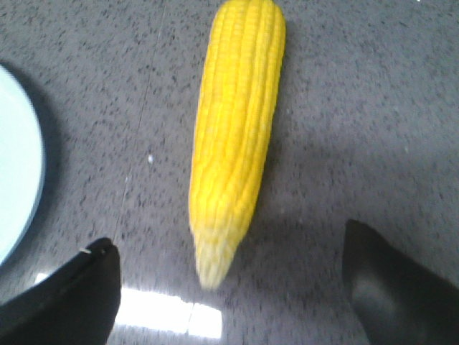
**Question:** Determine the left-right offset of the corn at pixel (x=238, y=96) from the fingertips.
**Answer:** 0.3 centimeters to the right

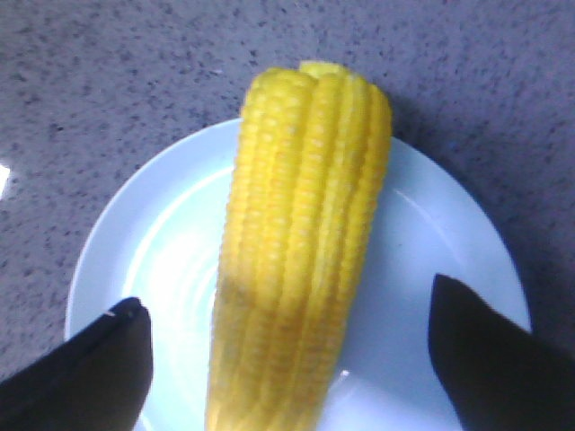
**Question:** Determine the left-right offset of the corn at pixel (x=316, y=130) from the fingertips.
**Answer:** 0.6 centimeters to the right

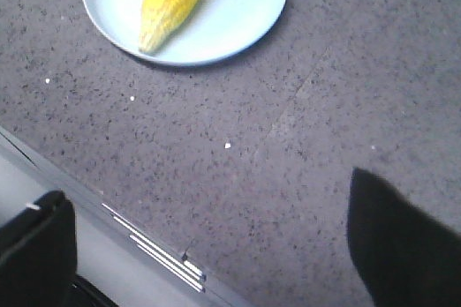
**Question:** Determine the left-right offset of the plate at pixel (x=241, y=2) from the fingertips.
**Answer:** 2.7 centimeters to the right

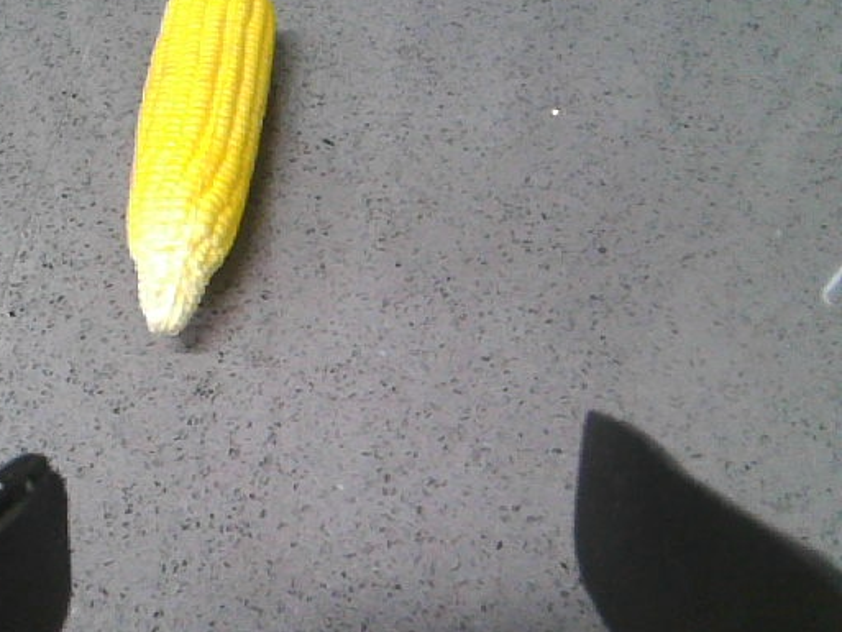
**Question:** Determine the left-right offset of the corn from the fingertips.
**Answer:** 4.6 centimeters to the left

